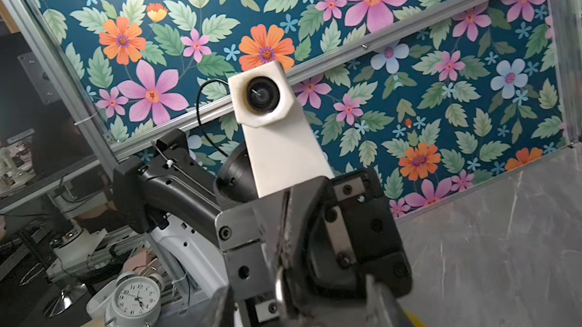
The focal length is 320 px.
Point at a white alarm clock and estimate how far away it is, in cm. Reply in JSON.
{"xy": [134, 300], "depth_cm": 73.1}
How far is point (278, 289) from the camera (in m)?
0.107
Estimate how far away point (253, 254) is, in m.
0.189
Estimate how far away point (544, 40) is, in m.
0.742
